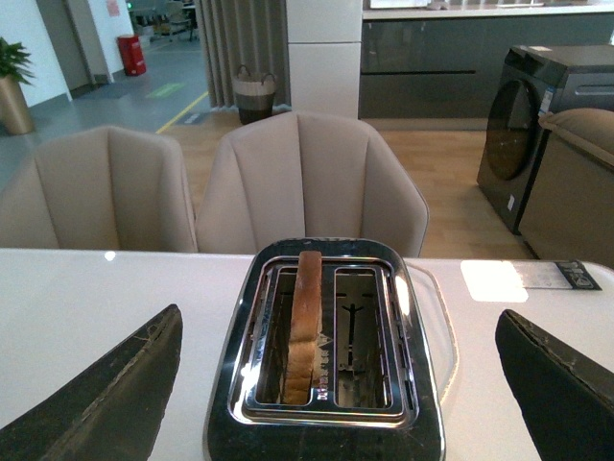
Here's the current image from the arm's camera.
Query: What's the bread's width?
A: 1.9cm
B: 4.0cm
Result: A
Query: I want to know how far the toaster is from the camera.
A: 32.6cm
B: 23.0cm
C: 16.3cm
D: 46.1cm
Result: B
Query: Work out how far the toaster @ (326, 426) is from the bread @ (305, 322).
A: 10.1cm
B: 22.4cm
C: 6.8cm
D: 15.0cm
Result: C
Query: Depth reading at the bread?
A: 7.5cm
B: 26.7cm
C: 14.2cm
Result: B
